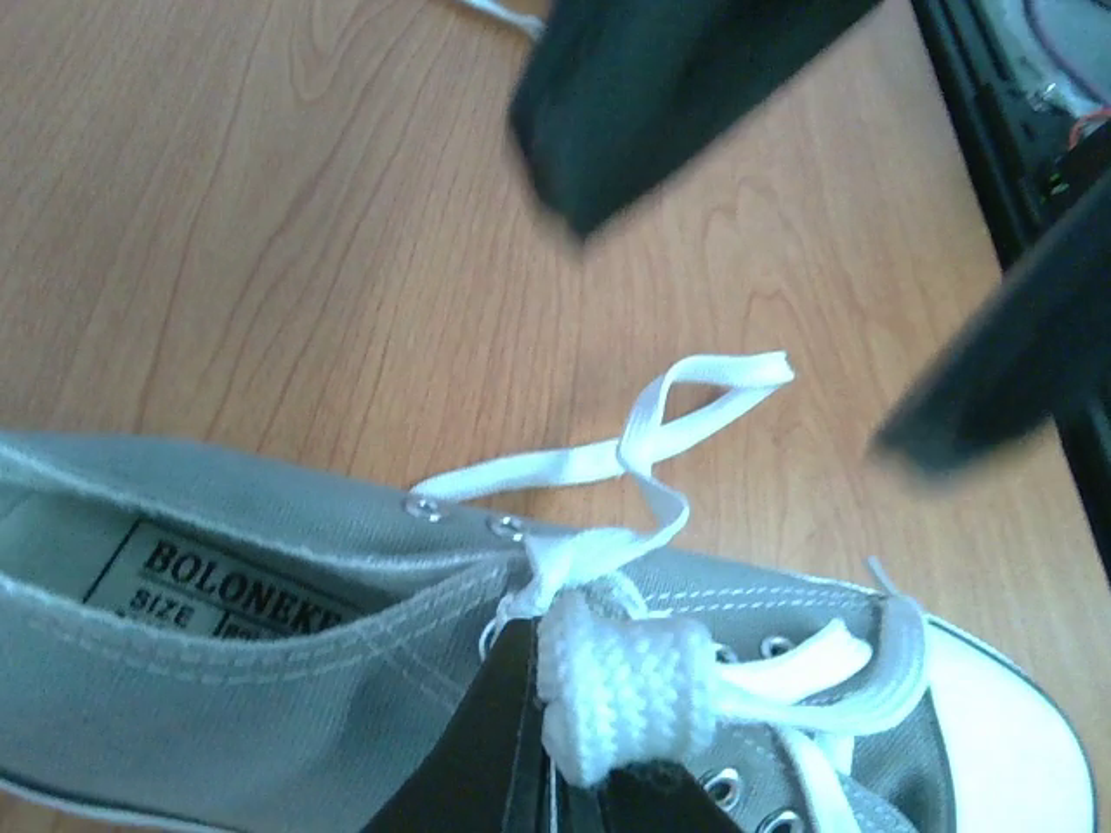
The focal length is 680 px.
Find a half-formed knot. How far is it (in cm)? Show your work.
Pixel: (627, 686)
Edge pixels: (539, 688), (716, 688)
Size in pixels = 716 - 539 = 177 px
Actual size ~ 1.8 cm
Depth = focal length * actual size / size in pixels = 680 * 1.8 / 177 = 6.9 cm
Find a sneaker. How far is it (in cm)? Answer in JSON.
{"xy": [236, 571], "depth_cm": 12.6}
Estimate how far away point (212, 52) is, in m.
0.23
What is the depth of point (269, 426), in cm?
17.4
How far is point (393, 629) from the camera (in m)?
0.10
